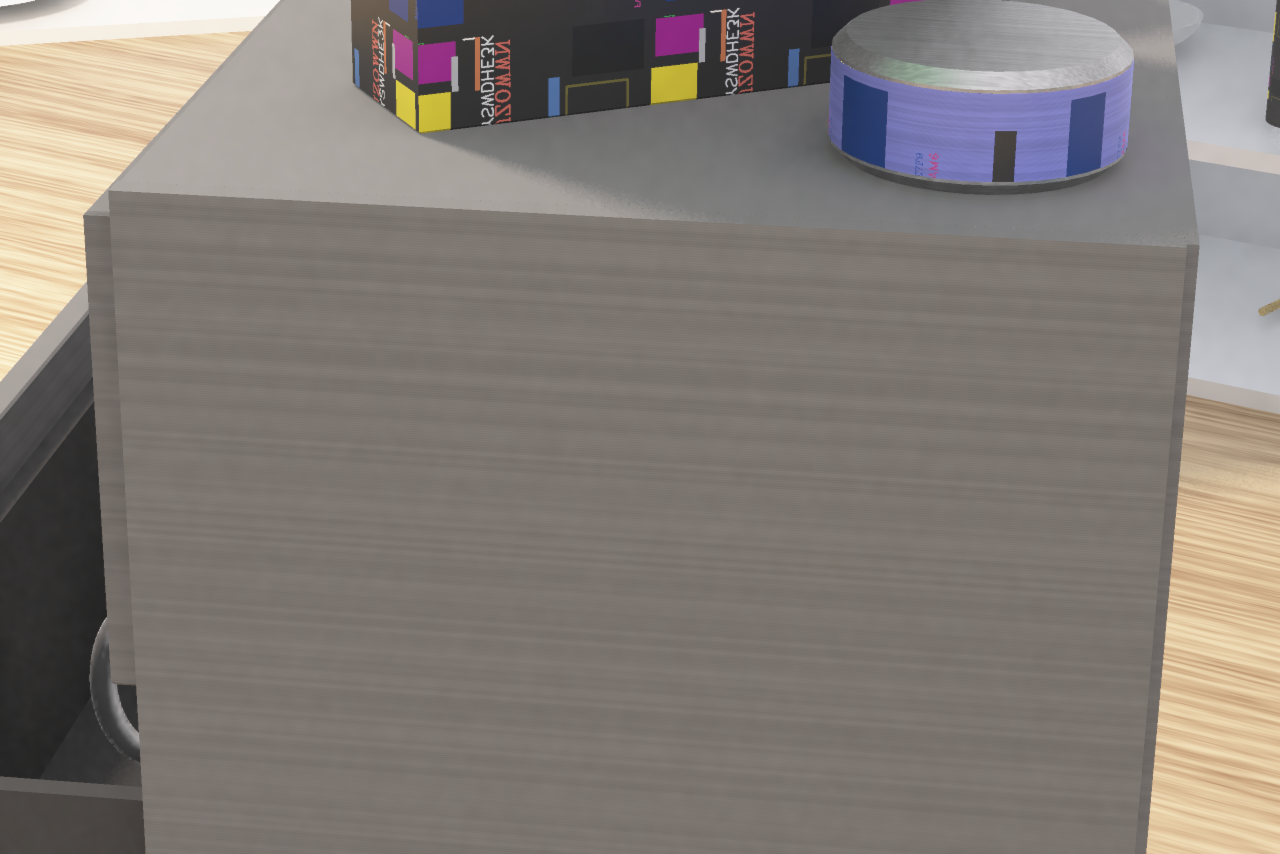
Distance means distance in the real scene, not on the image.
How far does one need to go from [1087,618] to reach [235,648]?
0.799ft

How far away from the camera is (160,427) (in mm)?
864

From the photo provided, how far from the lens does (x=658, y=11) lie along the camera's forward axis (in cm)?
90.9

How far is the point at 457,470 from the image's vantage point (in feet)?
2.812

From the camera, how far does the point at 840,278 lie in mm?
821

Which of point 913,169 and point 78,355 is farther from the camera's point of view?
point 78,355

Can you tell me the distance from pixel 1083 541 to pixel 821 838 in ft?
0.395

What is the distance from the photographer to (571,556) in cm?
86.3

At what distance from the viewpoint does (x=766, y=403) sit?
838mm

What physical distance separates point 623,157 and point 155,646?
0.642 ft

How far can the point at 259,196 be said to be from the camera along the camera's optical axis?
835 millimetres

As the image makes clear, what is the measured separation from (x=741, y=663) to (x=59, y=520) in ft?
1.329

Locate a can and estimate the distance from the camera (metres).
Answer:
(980, 96), 0.831 metres

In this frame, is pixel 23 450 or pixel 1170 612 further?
pixel 1170 612

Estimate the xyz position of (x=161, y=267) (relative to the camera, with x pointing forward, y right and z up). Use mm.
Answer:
(845, -131, 44)

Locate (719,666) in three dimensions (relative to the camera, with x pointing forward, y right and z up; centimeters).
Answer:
(87.0, 2.3, -6.8)

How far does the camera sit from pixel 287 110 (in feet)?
2.988

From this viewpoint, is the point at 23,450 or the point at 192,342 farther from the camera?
the point at 23,450
